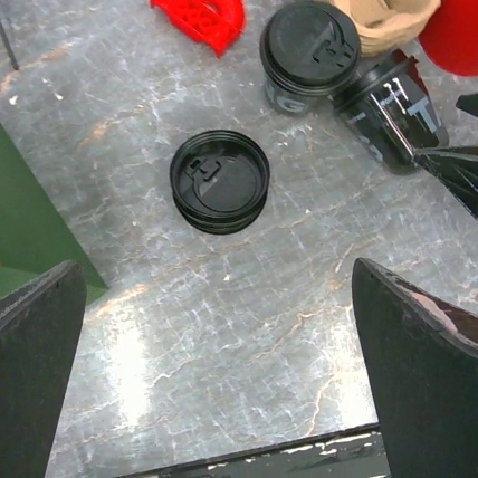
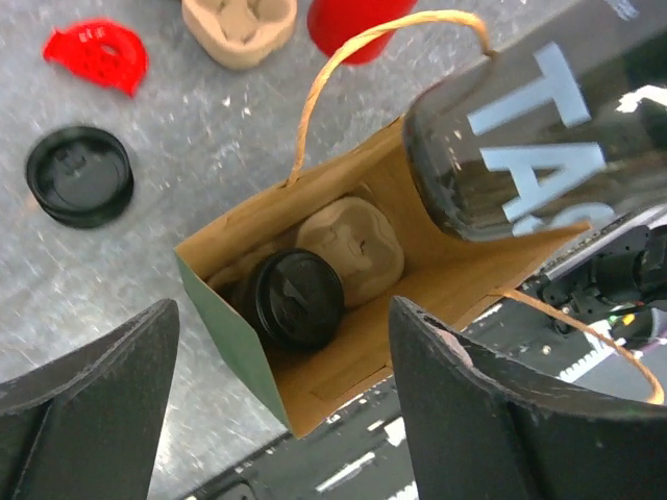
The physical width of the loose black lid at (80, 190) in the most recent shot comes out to 92 millimeters.
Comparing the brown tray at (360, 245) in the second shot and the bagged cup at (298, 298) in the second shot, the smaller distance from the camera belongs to the bagged cup.
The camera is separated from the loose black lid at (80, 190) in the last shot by 427 millimeters.
